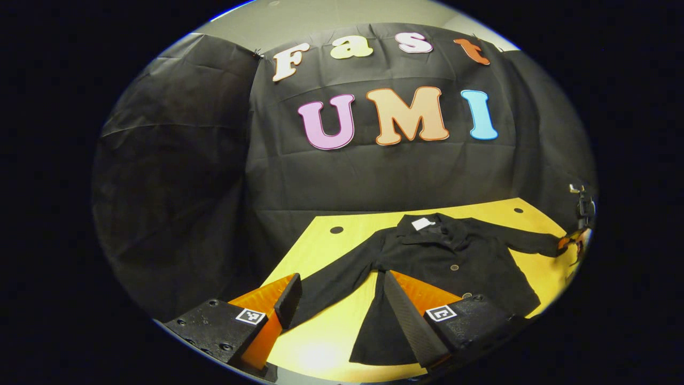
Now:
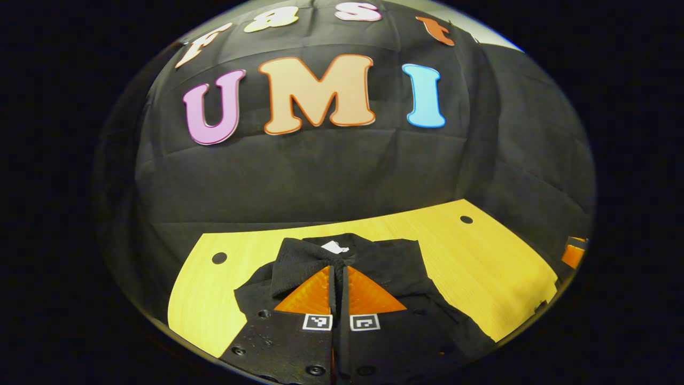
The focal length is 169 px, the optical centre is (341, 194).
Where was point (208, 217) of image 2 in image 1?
[316, 206]
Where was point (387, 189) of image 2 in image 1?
[459, 186]
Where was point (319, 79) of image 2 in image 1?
[409, 106]
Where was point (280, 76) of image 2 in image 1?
[383, 103]
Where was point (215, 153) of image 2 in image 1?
[332, 156]
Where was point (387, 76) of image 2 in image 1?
[451, 101]
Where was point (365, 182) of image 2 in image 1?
[445, 181]
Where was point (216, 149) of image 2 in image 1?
[333, 153]
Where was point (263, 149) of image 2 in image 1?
[372, 155]
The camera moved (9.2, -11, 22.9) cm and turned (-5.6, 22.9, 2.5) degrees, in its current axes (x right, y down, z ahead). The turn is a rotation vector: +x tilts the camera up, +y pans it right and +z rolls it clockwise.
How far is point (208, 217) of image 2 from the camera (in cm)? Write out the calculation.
Same point in image 1: (316, 206)
Lens distortion: too large to triangulate
Estimated depth ≈ 53.5 cm
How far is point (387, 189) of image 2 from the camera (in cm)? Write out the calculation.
Same point in image 1: (459, 186)
Lens distortion: too large to triangulate
Estimated depth ≈ 56.5 cm
